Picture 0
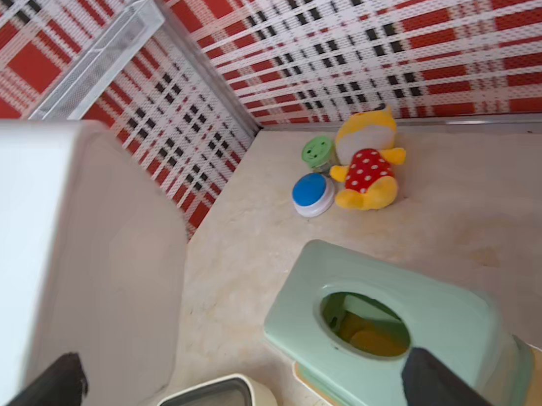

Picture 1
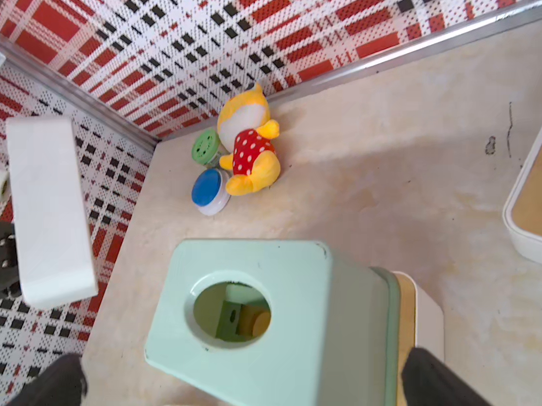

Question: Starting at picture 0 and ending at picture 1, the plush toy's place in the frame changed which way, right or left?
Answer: Left

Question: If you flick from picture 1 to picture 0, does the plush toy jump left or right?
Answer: Right

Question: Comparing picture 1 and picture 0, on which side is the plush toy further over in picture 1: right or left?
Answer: Left

